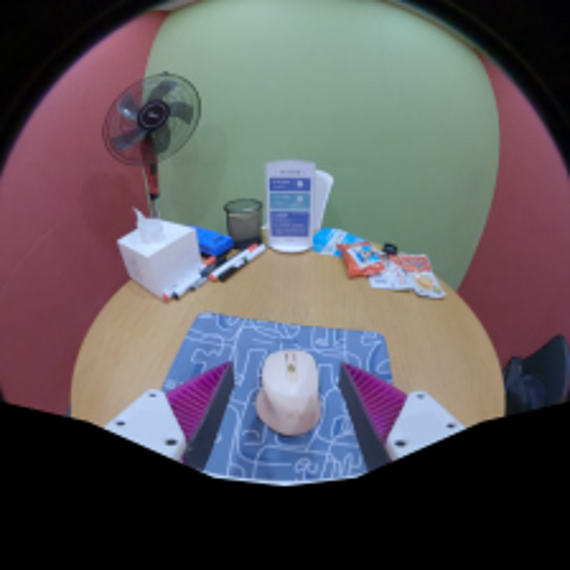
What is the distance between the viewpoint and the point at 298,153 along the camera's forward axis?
41.10 inches

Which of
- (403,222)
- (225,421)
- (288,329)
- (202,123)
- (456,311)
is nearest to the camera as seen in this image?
(225,421)

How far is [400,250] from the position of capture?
4.330 feet

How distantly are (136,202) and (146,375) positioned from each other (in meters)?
1.400

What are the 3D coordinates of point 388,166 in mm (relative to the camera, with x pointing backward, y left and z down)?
(-1006, -564, -647)

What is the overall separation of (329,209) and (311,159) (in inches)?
12.51

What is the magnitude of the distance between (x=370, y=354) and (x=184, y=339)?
271 mm

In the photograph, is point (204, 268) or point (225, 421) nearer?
point (225, 421)

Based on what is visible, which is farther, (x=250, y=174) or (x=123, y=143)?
(x=250, y=174)

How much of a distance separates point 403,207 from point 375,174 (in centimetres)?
26.9

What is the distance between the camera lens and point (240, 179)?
1163 mm

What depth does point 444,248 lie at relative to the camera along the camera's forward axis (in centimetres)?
123.9

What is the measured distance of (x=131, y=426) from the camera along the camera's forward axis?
61 mm

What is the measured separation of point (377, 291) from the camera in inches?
16.29

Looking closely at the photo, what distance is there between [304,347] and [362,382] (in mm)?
183

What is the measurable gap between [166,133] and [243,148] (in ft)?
1.574

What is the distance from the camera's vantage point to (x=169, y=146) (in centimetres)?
71.4

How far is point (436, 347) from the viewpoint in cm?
30.2

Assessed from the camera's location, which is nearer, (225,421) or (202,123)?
(225,421)

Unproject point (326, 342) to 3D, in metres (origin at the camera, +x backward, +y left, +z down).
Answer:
(-0.310, -0.060, 0.084)

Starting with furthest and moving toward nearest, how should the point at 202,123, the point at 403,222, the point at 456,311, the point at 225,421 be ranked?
the point at 403,222 → the point at 202,123 → the point at 456,311 → the point at 225,421

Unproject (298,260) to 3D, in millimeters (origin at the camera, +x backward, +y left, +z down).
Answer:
(-483, -29, -51)

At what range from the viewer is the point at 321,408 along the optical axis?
23.1cm
